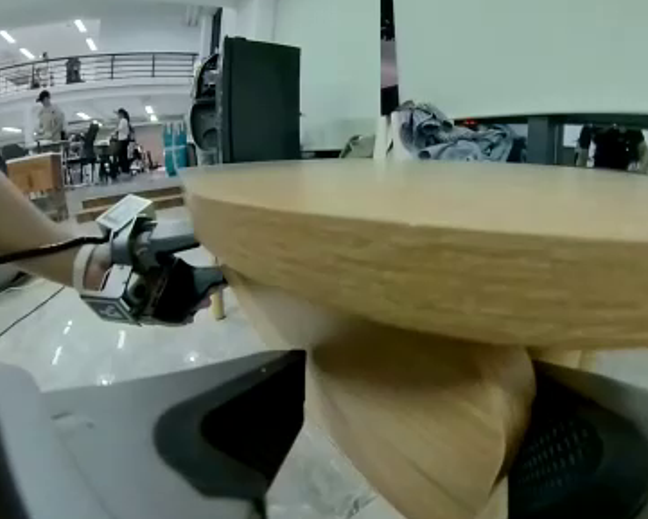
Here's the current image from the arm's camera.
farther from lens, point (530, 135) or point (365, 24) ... point (365, 24)
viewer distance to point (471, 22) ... 28 inches
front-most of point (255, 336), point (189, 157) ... point (255, 336)
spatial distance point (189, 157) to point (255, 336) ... 198 inches
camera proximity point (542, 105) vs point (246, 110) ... point (542, 105)
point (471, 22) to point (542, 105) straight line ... 19 inches
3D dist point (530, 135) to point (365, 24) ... 47 inches
